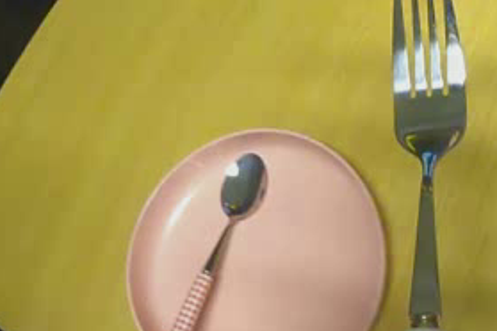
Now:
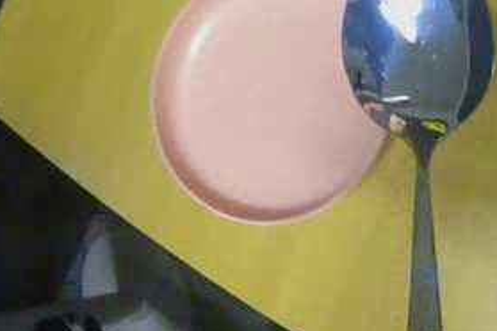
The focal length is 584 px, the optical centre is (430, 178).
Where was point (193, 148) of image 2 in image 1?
[168, 320]
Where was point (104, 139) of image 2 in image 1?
[69, 312]
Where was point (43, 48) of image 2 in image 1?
[1, 216]
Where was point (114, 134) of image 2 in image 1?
[81, 307]
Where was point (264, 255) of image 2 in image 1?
out of view
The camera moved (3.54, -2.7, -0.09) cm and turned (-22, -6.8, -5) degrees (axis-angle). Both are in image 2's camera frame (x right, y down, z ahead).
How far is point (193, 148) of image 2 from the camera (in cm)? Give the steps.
Match in image 1: (168, 320)
Lens distortion: too large to triangulate
Estimated depth ≈ 43.4 cm
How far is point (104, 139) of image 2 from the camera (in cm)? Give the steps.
Match in image 1: (69, 312)
Lens distortion: too large to triangulate
Estimated depth ≈ 47.9 cm
